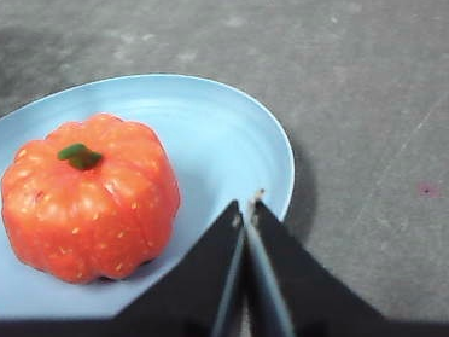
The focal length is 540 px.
true width of the pumpkin (centimetres) ... 8
the plate distance to camera (centimetres) ... 34
the pumpkin depth (from camera) (centimetres) ... 23
